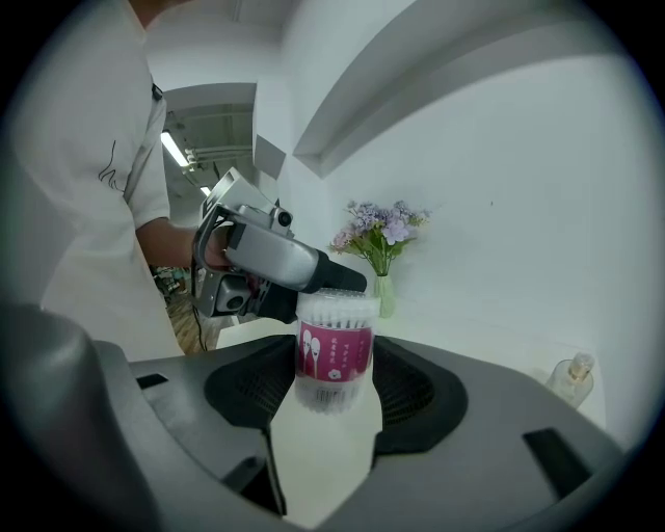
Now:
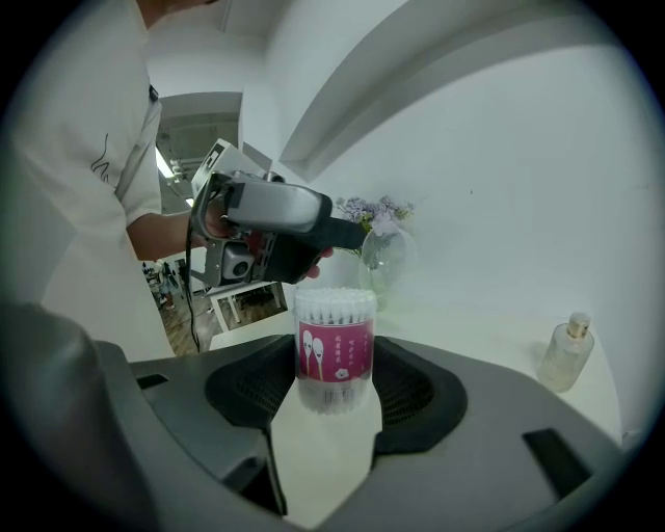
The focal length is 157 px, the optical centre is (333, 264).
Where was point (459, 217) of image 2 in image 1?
[475, 229]
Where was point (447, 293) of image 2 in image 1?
[455, 305]
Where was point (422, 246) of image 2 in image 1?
[434, 255]
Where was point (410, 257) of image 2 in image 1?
[421, 264]
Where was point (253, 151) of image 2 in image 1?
[266, 144]
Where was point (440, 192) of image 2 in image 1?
[457, 200]
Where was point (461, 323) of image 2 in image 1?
[466, 339]
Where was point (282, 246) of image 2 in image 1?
moved
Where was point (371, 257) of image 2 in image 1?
[381, 263]
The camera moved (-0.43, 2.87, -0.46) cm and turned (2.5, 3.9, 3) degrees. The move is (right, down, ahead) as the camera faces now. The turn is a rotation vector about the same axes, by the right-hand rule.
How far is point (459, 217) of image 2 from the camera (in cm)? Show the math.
Match in image 1: (475, 229)
Lens distortion: too large to triangulate
Depth by eye ≈ 31.2 cm
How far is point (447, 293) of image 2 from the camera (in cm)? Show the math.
Match in image 1: (455, 305)
Lens distortion: too large to triangulate
Depth by eye ≈ 37.9 cm
